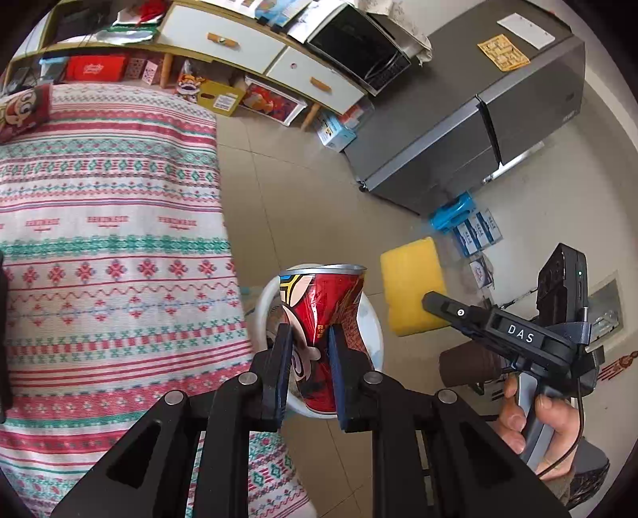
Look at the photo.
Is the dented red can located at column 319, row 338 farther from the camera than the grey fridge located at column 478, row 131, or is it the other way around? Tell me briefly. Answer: The grey fridge is the more distant one.
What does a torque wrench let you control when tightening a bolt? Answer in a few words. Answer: How much torque is applied
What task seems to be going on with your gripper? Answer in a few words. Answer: Gripping a drink can
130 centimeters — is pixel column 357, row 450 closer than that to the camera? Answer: Yes.
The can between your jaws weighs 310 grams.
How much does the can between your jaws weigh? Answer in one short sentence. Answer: The can weighs 310 grams.
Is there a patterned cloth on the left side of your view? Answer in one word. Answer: Yes
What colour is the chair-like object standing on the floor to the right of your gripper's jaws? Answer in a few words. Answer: Yellow
